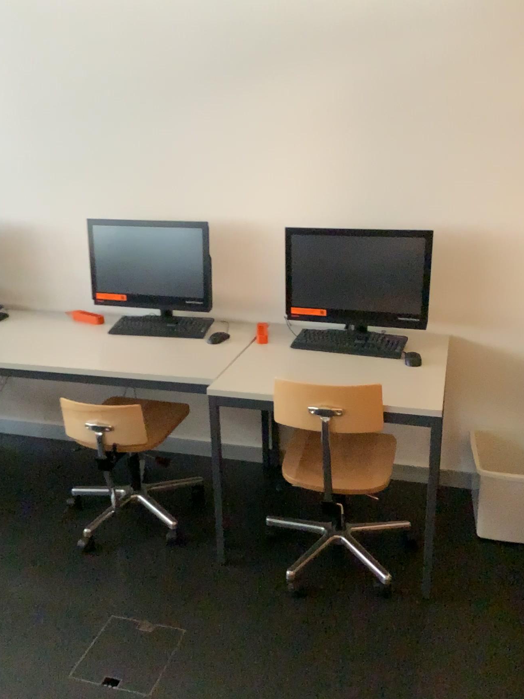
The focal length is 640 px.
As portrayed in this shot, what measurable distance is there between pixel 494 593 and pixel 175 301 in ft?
5.69

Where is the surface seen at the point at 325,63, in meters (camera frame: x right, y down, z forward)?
(0.25, -1.14, 2.56)

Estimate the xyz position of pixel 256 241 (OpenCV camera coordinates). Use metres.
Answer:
(-0.03, -0.48, 2.88)

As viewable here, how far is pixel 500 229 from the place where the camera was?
2565mm

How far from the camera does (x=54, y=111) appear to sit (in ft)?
9.67

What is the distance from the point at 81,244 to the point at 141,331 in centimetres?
59

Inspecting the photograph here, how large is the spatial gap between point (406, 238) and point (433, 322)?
461 mm

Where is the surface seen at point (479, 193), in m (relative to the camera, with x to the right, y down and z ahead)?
(0.86, -0.62, 2.55)

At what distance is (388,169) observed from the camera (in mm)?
2619

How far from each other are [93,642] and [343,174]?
1.98 meters

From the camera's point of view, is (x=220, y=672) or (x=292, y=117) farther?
(x=292, y=117)

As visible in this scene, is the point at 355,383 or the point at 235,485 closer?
the point at 355,383

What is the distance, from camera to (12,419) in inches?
141

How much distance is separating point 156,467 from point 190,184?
53.1 inches

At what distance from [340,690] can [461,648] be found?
426 millimetres

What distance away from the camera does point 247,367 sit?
243 cm

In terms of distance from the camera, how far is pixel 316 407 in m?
2.08

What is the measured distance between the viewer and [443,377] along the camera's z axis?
278 centimetres

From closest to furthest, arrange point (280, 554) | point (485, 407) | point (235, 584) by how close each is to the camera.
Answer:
point (235, 584), point (280, 554), point (485, 407)

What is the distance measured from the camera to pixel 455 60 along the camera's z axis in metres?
2.42

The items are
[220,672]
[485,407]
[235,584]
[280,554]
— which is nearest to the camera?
[220,672]

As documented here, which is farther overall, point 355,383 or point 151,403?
point 151,403

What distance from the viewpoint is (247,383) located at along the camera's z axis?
2.29 metres
